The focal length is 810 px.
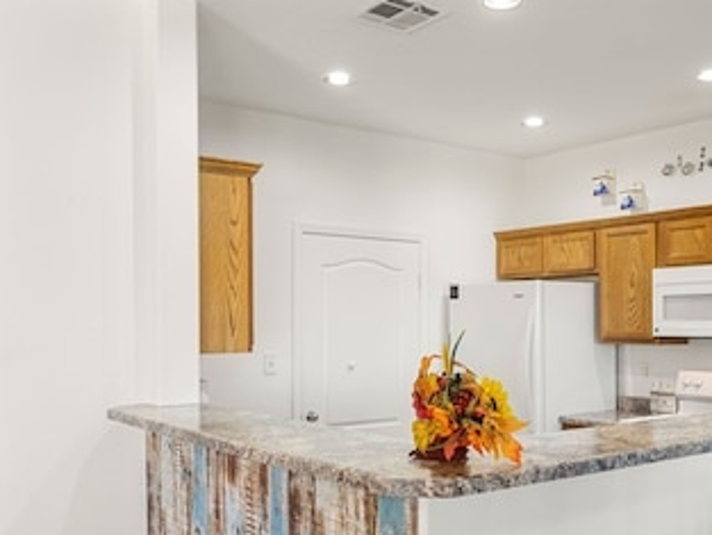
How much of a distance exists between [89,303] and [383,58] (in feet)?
5.71

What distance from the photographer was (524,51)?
3687 mm

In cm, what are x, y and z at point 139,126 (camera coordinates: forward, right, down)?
(320, -81, -53)

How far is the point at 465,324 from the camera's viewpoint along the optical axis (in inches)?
215

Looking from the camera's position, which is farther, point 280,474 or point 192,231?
point 192,231

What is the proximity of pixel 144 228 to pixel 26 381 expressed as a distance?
2.25 feet

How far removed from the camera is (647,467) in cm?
219

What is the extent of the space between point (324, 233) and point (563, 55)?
190 cm

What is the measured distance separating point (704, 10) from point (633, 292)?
209 cm

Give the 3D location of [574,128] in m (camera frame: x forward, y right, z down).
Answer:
(5.14, 1.39, -0.88)

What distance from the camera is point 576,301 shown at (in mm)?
5163

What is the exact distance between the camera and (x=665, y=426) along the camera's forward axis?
237 cm

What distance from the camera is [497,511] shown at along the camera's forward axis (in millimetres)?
1872

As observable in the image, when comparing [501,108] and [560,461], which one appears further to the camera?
[501,108]

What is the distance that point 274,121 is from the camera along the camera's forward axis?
4.91 m

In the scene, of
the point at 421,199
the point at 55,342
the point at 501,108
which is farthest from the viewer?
the point at 421,199

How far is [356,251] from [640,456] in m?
3.37

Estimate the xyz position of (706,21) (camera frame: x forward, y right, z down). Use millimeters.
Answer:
(3286, 1428, -997)

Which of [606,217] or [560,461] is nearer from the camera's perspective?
[560,461]

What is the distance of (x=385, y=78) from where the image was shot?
415 centimetres

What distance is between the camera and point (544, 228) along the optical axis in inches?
215

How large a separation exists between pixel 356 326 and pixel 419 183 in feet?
3.62

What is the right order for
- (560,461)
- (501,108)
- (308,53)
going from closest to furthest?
(560,461) → (308,53) → (501,108)
